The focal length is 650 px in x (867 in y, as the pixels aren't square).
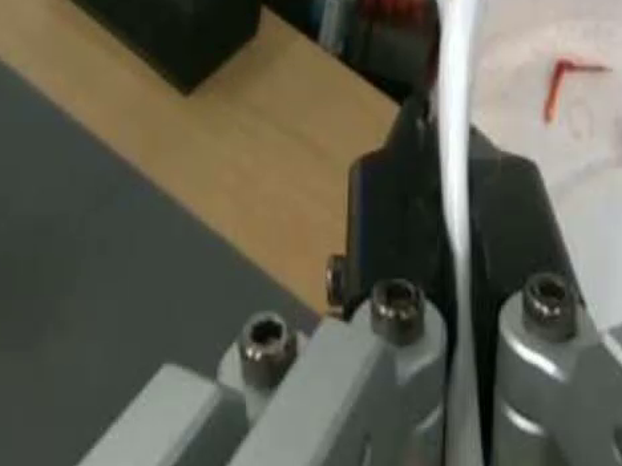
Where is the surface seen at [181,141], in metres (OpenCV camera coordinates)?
(-0.127, -0.069, 0.653)

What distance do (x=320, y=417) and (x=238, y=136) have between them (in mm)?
610

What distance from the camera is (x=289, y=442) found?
7.2 centimetres

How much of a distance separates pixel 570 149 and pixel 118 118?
531 mm

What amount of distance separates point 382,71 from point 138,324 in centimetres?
57.3

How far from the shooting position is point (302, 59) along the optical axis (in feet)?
2.47

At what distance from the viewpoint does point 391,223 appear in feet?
0.35

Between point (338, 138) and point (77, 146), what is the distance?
259 millimetres

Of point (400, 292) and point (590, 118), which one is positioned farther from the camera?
point (590, 118)

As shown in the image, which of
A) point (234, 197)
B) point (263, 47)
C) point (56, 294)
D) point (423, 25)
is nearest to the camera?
point (56, 294)

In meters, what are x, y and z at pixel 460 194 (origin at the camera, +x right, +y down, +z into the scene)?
(0.025, -0.005, 0.107)

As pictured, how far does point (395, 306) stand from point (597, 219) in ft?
0.43

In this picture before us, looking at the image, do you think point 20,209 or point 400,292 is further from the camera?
point 20,209

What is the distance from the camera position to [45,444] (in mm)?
489

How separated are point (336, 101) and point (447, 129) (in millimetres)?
627

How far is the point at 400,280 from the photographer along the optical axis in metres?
0.09

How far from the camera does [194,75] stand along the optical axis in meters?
0.68

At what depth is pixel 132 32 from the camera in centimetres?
68.4

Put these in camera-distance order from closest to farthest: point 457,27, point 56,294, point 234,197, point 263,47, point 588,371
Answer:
point 588,371
point 457,27
point 56,294
point 234,197
point 263,47

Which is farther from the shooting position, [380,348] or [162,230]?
[162,230]

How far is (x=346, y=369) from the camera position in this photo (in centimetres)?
7.9

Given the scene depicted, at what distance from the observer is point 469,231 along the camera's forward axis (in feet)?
0.35

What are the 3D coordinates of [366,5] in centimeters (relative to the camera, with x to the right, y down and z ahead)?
(8.7, -26.4, 98.0)
